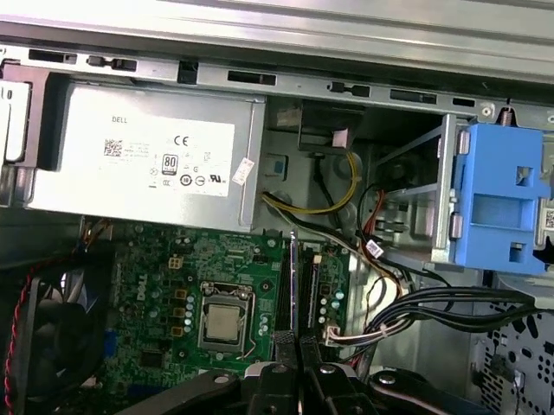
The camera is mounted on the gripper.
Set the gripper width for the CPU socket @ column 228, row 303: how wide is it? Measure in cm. 4.8 centimetres
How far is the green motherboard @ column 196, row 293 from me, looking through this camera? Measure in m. 0.336 metres
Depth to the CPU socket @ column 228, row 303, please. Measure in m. 0.334 metres
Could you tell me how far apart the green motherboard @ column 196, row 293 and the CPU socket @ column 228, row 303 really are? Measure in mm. 32 millimetres
